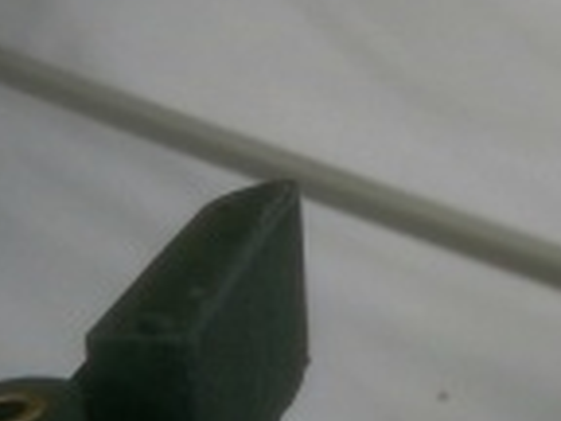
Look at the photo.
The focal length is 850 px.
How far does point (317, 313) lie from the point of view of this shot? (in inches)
About 9.5 inches
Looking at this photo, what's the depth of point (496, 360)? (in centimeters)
About 22.4 centimeters
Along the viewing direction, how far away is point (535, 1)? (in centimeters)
About 30.8 centimeters
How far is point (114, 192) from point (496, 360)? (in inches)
About 5.1 inches
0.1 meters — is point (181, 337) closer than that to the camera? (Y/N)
Y
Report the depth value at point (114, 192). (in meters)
About 0.280 meters
